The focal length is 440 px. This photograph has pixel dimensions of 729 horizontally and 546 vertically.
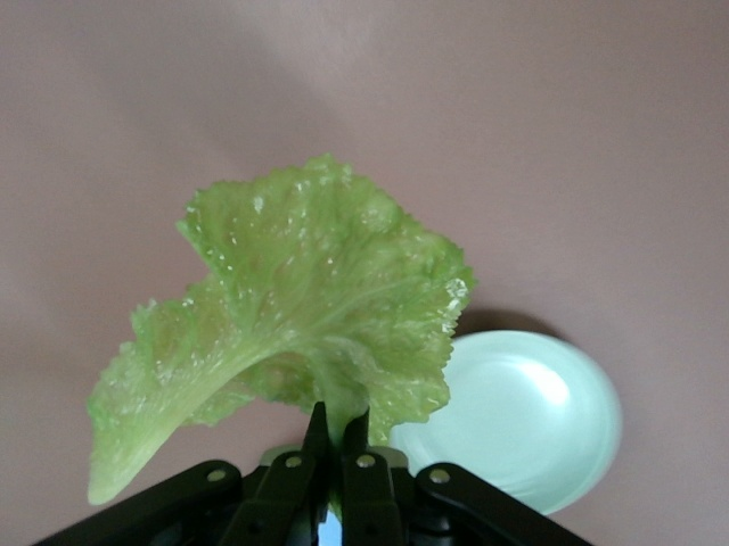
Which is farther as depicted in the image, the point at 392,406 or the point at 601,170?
the point at 601,170

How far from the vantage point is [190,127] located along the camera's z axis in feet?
1.19

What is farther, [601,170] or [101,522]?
[601,170]

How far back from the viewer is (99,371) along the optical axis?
1.427 ft

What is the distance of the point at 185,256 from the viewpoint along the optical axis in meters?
0.40

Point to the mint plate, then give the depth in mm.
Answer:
[524,415], 405 mm

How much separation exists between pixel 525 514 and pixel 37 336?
490 millimetres

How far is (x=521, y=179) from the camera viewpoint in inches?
14.03

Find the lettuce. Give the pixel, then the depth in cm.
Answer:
(297, 308), 14.1 cm

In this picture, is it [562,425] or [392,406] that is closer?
[392,406]

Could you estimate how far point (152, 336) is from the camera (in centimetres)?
14.9

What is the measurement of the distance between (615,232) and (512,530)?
335 mm

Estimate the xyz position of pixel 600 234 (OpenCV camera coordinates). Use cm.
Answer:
(19.3, -3.6, 36.4)

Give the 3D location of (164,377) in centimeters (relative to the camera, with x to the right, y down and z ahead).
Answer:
(-6.7, 3.3, 14.5)

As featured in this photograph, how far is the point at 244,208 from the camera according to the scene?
0.475 feet

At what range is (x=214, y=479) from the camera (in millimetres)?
108

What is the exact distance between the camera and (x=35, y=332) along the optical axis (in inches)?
16.85

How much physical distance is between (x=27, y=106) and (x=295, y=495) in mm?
428

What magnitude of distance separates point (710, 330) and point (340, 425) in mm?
384
